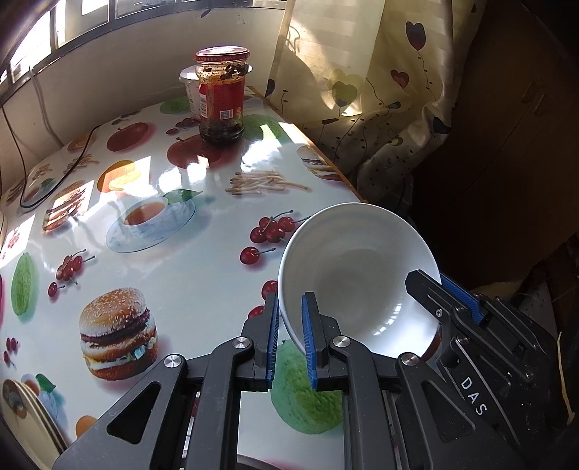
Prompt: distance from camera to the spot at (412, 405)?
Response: 44 mm

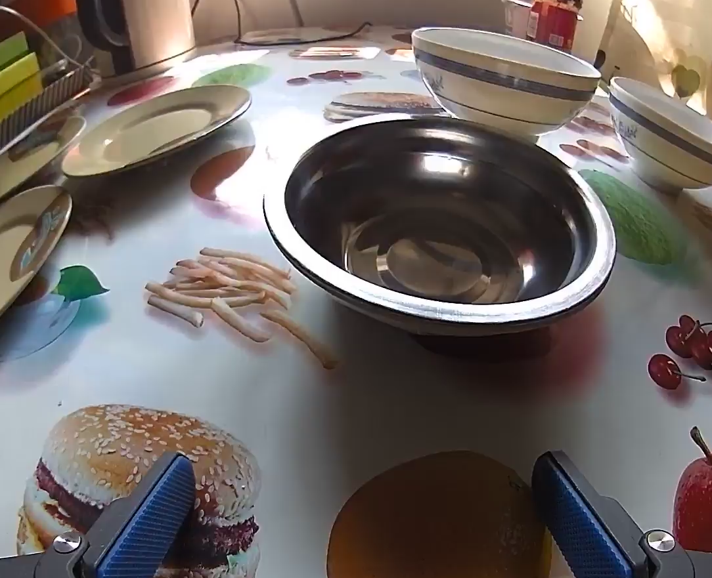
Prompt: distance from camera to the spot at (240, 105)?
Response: 254 mm

